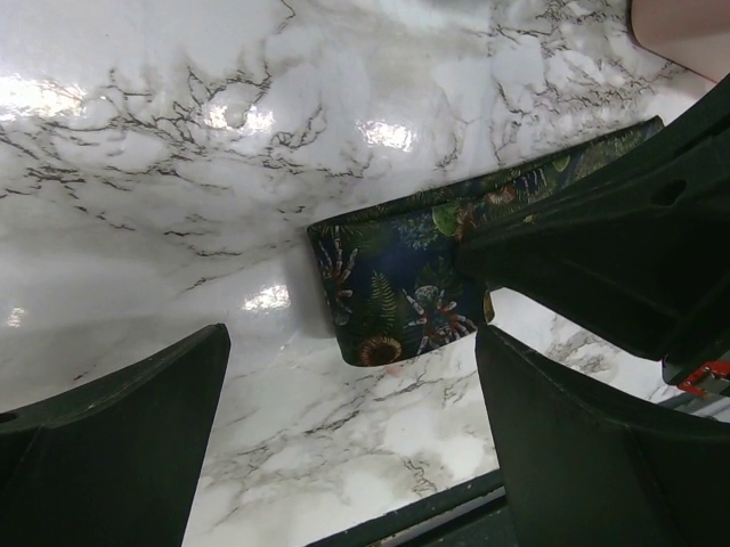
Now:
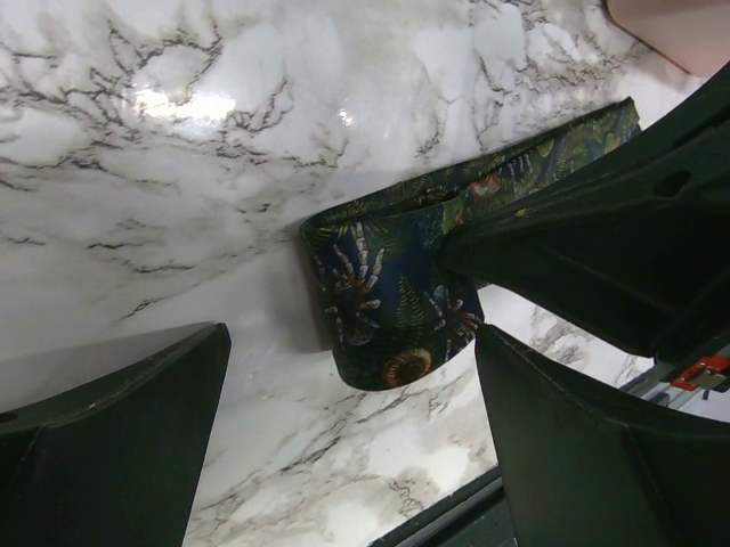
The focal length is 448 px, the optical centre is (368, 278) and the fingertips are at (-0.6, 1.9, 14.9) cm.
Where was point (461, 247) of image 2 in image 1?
[472, 251]
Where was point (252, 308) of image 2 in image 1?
[285, 290]
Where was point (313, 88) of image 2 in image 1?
[343, 112]
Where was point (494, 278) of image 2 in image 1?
[505, 281]
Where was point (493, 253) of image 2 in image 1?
[502, 257]
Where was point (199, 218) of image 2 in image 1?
[246, 215]
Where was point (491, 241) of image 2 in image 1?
[499, 245]
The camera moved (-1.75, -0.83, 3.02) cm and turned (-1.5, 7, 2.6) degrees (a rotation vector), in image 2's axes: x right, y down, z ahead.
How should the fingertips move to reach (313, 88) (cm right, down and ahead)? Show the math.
Same point in image 1: (343, 112)
Lens distortion: small
Corrected for the turn = (343, 112) rotated by (1.5, -7, -2.6) degrees = (279, 98)
Disparity in x = 279 - 313 = -34 px
Pixels from centre = 279 - 368 = -89 px
Depth = (focal length × move right - pixels from centre × move ahead) / disparity = (448 × (-1.75) - (-89) × 3.02) / (-34) = (-784 - (-268.78)) / (-34) = -515.22 / (-34) = 15.2 cm
Right of the camera = (x - centre x) × depth / focal length = (313 - 368) × 15.2 / 448 = -1.9 cm
Down from the camera = (y - centre y) × depth / focal length = (88 - 278) × 15.2 / 448 = -6.4 cm
Offset = (right, down, depth) - fingertips = (-1.9, -6.4, 15.2) - (-0.6, 1.9, 14.9) = (-1.3, -8.3, 0.3) cm
Would closing now pinch that exact spot? no
